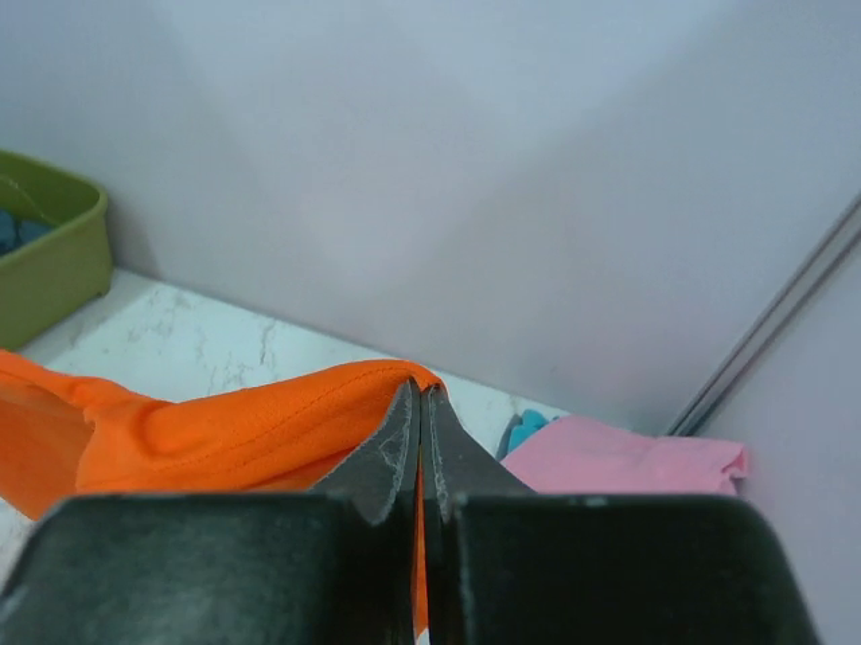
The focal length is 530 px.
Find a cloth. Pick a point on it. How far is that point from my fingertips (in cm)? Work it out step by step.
Where the fingertips would meet: pixel (421, 397), depth ≈ 14.9 cm
Cloth: pixel (579, 456), depth ≈ 66.0 cm
Forward = object depth − fingertip depth = 66.0 − 14.9 = 51.1 cm
Right of the fingertips ≈ 19.2 cm
Down from the fingertips ≈ 14.6 cm
Total distance = √(forward² + right² + down²) = √(51.1² + 19.2² + 14.6²) = 56.5 cm
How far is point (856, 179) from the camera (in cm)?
54.5
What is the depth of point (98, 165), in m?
0.80
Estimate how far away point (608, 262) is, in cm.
67.8
